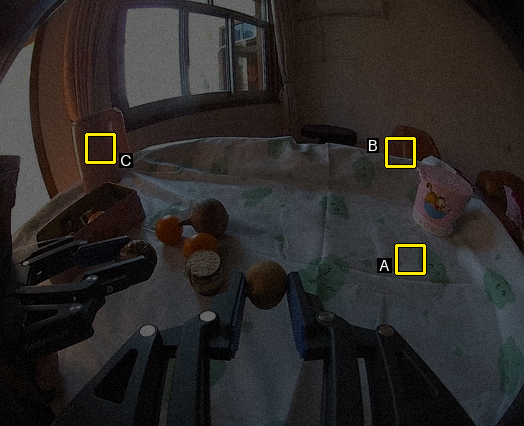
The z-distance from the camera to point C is 0.36 meters.
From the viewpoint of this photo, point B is 0.98 meters away.
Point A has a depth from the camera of 0.19 meters.
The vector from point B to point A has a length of 1.16 meters.
